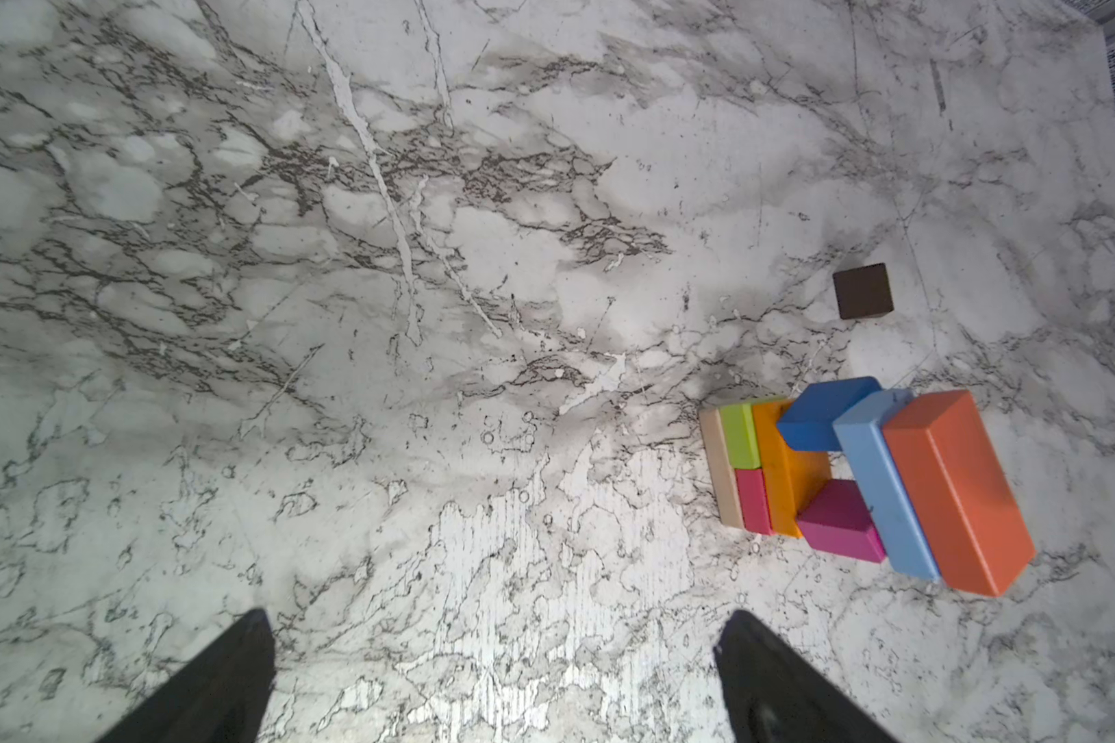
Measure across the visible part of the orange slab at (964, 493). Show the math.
Real size ≈ 3.3 cm
Edges: (917, 513), (1005, 477)
Size in the image = √((1005 - 917)² + (513 - 477)²) = 95 px
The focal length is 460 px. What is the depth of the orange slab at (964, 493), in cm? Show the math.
Distance = focal length × real size / size in the image = 460 × 3.3 / 95 = 16.0 cm
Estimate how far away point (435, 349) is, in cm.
21.0
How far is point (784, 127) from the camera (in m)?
0.303
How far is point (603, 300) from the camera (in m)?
0.242
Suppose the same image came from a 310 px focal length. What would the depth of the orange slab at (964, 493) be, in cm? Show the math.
Distance = focal length × real size / size in the image = 310 × 3.3 / 95 = 10.8 cm
